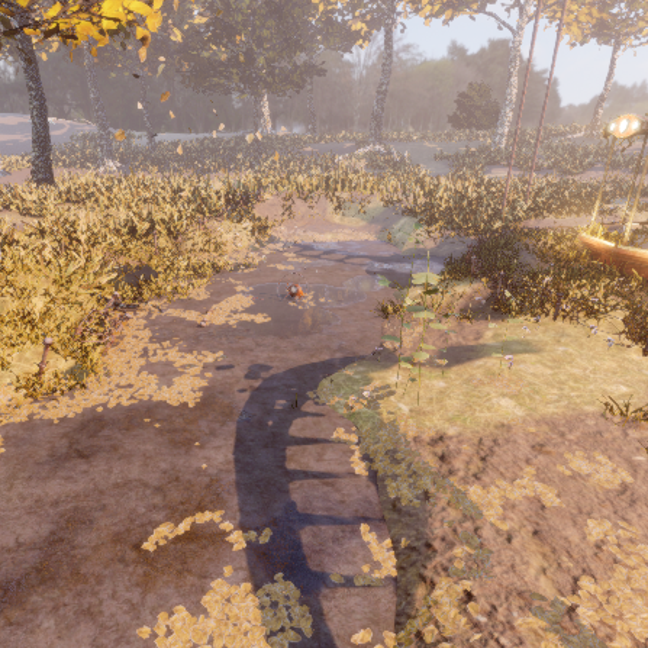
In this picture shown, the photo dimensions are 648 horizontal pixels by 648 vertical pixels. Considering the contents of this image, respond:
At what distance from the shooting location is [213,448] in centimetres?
767

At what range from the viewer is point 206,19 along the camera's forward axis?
64.0 meters

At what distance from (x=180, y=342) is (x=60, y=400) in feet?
11.3

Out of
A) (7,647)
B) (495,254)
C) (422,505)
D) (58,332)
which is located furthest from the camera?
(495,254)

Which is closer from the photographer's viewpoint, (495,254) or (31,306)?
(31,306)

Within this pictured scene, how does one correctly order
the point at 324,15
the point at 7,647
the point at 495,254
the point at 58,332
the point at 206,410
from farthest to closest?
the point at 324,15 → the point at 495,254 → the point at 58,332 → the point at 206,410 → the point at 7,647

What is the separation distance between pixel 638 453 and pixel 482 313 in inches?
278

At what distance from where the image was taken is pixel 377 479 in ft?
23.8

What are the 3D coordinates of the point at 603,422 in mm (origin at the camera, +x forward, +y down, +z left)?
(8243, 1648, -4595)

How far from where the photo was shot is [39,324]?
33.7 feet

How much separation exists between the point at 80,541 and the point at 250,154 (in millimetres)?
56113

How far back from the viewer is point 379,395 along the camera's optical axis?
9.35m

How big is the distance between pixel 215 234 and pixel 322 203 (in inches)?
352

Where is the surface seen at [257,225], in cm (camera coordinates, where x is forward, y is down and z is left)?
(2334, -499, 349)

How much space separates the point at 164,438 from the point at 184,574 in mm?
2880

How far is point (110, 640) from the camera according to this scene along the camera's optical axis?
4584 millimetres

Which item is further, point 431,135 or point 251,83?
point 431,135

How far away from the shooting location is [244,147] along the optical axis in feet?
196

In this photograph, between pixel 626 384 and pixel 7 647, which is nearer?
pixel 7 647

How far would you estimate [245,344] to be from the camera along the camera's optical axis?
462 inches

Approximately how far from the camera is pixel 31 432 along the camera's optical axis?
7.73m

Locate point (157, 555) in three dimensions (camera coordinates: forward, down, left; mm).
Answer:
(5588, 2907, 2105)

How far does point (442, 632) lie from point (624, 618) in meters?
1.75
